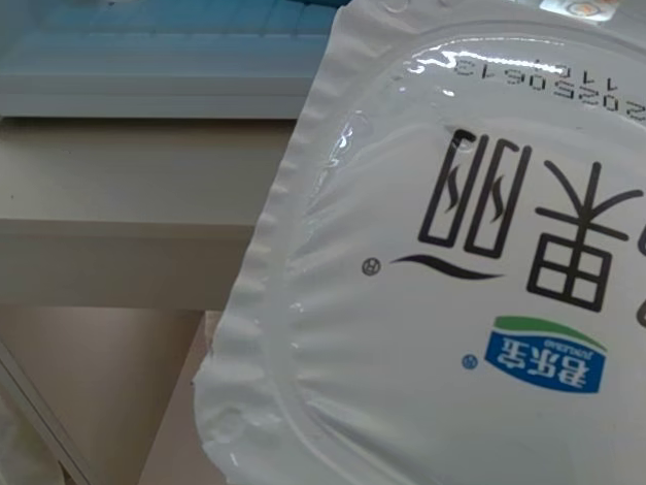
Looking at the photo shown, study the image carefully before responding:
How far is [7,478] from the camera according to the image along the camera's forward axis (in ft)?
2.870

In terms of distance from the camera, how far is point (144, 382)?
91.8cm

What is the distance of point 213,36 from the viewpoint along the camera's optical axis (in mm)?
596

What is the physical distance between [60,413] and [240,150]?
0.380 m

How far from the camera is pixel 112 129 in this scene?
59.6cm

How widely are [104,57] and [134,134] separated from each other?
6.5 centimetres

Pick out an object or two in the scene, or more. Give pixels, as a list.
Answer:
- cup (528, 325)

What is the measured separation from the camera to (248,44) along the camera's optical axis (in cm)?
58.4

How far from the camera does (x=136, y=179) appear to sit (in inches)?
21.38

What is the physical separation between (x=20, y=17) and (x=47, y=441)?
1.412 ft

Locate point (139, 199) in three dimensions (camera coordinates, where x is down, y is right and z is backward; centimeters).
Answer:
(-3.0, -13.2, -52.3)

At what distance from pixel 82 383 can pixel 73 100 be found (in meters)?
0.341

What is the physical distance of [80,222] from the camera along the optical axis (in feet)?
1.689

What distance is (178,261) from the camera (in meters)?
0.529

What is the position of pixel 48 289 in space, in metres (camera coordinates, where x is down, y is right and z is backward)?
(0.039, -0.218, -0.582)
